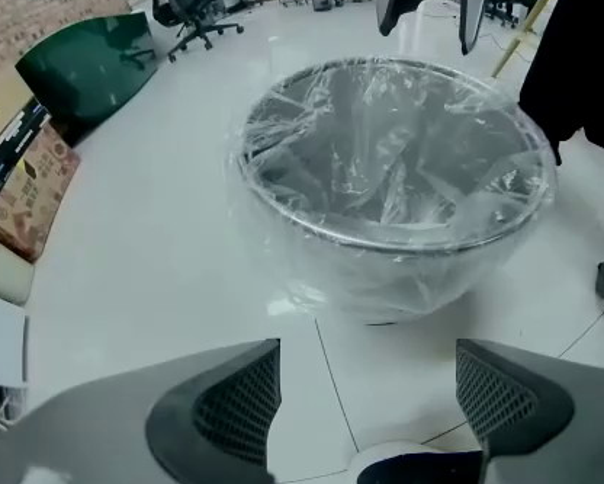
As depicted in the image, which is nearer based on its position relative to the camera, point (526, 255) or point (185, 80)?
point (526, 255)

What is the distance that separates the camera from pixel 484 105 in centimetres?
14.9

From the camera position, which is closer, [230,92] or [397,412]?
[397,412]

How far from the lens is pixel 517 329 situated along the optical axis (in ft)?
0.875

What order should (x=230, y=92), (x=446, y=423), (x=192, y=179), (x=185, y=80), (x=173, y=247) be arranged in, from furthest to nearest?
(x=185, y=80), (x=230, y=92), (x=192, y=179), (x=173, y=247), (x=446, y=423)

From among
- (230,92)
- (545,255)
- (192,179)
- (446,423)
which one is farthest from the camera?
(230,92)

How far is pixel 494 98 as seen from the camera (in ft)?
0.457

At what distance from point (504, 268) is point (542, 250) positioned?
13.4 cm

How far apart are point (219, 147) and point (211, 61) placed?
108.6 cm

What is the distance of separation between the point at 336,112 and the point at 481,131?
0.520ft

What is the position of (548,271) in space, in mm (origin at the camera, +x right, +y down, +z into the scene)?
(527, 70, 285)

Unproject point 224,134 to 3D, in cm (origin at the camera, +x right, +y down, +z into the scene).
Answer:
(-27.3, -35.2, 70.9)

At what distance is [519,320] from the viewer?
0.892ft

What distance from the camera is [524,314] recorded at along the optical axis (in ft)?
0.891

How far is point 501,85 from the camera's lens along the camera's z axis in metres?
0.622

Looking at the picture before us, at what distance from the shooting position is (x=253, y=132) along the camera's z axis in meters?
0.168

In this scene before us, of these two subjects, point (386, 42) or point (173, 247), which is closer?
point (173, 247)

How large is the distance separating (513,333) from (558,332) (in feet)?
0.399

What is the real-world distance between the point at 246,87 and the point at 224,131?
32.4 centimetres

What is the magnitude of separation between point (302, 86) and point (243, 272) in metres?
0.359

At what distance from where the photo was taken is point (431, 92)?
0.185 m

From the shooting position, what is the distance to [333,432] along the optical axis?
29.2 centimetres

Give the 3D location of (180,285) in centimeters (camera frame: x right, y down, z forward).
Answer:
(-27.1, 9.4, 48.2)
